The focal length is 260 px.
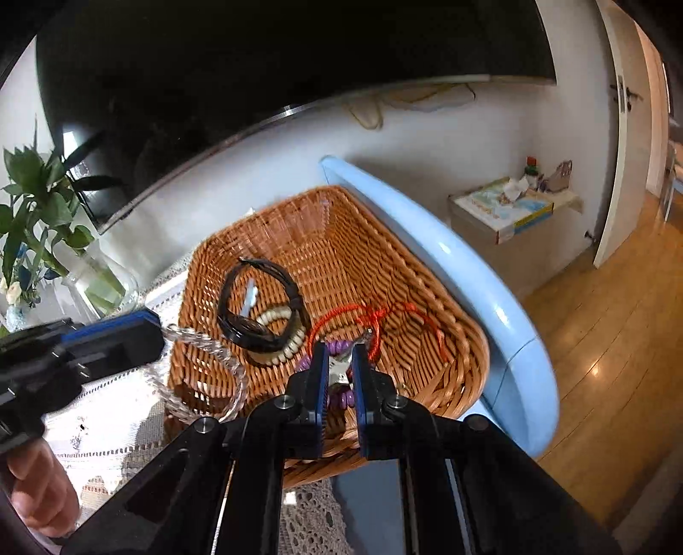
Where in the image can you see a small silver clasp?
(339,369)

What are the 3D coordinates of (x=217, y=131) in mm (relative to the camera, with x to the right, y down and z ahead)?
(-157, -195, 267)

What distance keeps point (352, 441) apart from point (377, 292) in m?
0.127

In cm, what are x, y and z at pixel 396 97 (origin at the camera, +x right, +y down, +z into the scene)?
(10.4, -34.5, 38.7)

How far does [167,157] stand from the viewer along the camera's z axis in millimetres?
261

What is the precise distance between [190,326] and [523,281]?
1.139 meters

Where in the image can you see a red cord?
(367, 318)

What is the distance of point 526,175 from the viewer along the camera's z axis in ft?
1.832

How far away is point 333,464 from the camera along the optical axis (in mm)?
93

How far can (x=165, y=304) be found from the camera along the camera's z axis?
36.2 cm

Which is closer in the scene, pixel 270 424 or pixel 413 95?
pixel 270 424

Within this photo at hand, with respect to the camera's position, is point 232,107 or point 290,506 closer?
point 290,506

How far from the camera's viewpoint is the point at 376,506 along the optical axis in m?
0.120

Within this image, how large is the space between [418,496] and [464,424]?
0.106 ft

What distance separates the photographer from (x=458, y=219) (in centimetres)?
58.2

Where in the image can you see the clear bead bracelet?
[205, 346]

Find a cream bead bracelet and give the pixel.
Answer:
(295,343)

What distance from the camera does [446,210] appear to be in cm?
57.9

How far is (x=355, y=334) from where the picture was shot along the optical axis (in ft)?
0.666

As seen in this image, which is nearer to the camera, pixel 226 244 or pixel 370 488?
pixel 370 488

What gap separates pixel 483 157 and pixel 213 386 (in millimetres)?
680
